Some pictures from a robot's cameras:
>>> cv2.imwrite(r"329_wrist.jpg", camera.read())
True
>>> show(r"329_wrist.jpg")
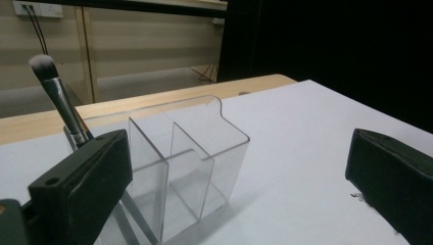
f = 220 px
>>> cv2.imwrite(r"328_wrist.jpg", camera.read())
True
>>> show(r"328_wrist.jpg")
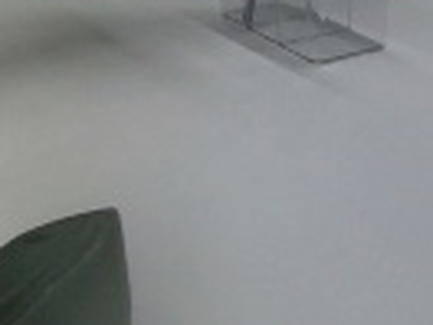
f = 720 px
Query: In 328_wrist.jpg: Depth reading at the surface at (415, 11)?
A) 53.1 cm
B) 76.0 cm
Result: A) 53.1 cm
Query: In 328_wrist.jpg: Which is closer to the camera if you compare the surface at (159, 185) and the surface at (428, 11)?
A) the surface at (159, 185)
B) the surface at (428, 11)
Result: A) the surface at (159, 185)
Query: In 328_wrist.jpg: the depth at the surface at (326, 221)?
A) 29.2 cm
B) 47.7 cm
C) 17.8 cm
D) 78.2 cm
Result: A) 29.2 cm
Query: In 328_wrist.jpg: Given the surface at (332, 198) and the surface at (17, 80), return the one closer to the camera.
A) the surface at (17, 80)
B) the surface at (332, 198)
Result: B) the surface at (332, 198)
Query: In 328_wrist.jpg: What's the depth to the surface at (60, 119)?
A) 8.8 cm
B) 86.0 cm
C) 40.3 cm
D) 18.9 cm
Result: C) 40.3 cm
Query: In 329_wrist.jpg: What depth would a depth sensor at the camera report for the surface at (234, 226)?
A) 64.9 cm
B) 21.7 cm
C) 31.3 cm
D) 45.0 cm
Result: B) 21.7 cm
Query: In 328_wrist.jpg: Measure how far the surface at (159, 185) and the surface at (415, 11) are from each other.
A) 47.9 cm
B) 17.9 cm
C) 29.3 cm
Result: C) 29.3 cm
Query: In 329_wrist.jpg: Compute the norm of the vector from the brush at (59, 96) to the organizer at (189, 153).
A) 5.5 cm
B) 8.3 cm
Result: B) 8.3 cm
